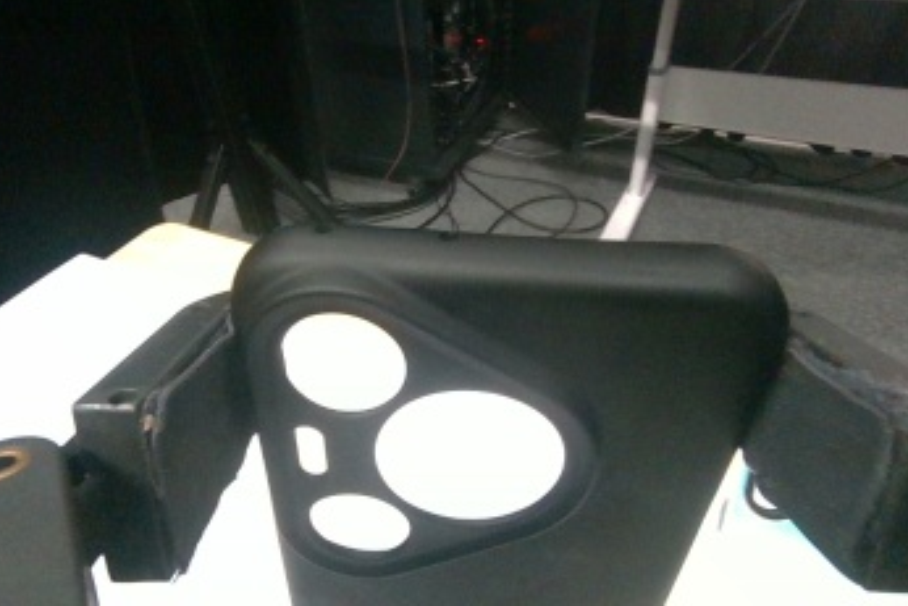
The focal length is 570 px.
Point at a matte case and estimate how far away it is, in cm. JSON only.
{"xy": [625, 334], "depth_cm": 7.6}
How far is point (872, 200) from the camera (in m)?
1.63
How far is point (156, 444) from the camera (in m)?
0.07
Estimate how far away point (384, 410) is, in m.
0.08
